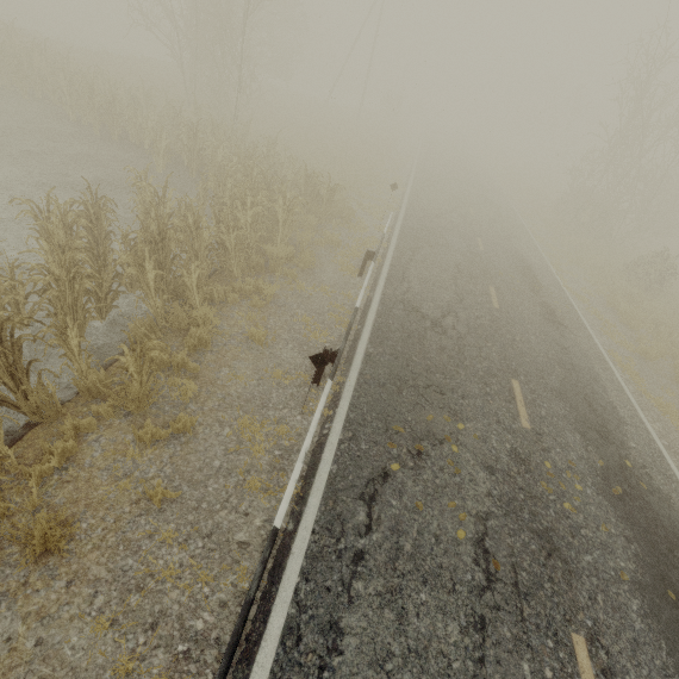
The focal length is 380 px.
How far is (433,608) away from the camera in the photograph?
454 centimetres

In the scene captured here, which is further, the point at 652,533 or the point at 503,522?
the point at 652,533

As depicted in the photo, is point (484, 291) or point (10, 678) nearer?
point (10, 678)

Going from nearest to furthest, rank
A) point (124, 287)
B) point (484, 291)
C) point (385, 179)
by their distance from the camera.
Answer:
point (124, 287)
point (484, 291)
point (385, 179)

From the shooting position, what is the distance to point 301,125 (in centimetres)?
2624

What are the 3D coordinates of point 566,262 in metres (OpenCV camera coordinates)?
(11.50, -3.90, 19.12)

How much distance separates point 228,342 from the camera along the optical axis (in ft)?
24.8

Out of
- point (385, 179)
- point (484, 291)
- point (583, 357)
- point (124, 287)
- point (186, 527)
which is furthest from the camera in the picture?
point (385, 179)

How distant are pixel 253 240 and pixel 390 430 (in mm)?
6225

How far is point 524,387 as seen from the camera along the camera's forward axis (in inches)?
343

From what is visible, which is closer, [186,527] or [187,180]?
[186,527]

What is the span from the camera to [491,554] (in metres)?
5.26

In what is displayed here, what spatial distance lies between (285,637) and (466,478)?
354 cm

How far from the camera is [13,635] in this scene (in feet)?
11.8

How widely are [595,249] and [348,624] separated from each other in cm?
2646

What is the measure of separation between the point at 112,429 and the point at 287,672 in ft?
12.4

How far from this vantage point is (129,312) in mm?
7853

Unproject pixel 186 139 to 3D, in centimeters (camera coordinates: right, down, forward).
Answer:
(-579, -757, 1456)

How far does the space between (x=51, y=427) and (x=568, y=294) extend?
1653 cm

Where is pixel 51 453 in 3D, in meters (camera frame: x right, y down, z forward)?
(-3.64, 1.44, 4.88)

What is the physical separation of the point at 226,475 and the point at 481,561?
3694 millimetres

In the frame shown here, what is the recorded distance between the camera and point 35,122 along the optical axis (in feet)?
46.9

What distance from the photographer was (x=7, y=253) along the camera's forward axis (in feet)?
27.1
